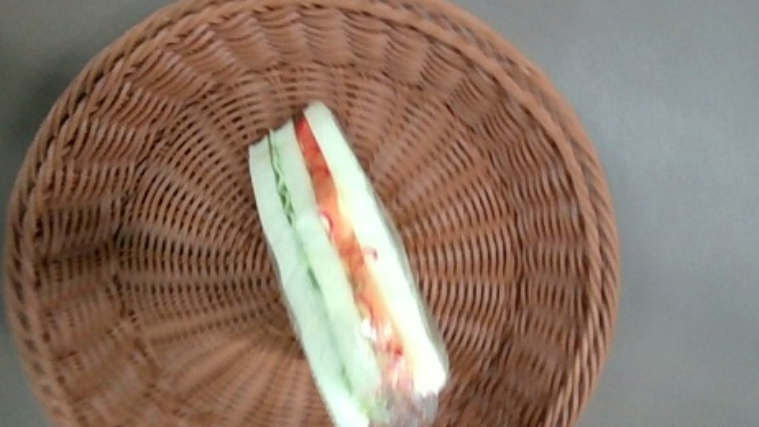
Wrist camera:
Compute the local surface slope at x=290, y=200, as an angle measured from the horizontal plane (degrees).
About 50°
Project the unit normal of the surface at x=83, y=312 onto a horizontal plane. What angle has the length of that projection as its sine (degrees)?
About 62°
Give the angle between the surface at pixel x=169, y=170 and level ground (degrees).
About 8°
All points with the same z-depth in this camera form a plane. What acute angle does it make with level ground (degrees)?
About 11°
